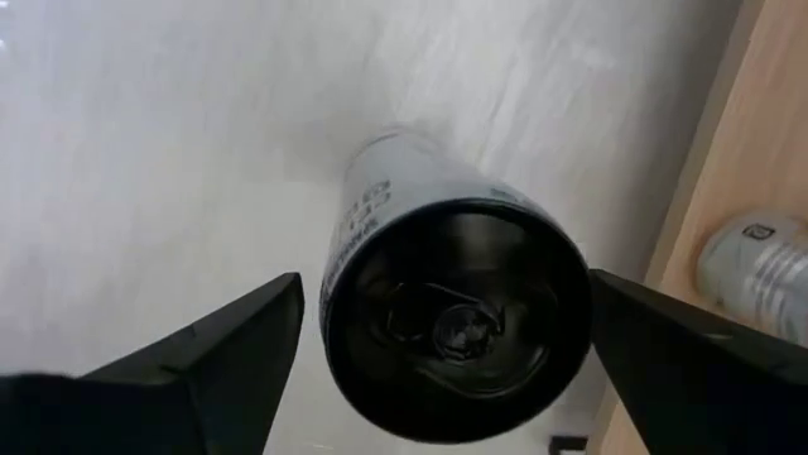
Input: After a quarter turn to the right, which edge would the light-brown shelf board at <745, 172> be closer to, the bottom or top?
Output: bottom
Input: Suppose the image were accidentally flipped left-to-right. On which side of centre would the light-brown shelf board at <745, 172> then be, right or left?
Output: left
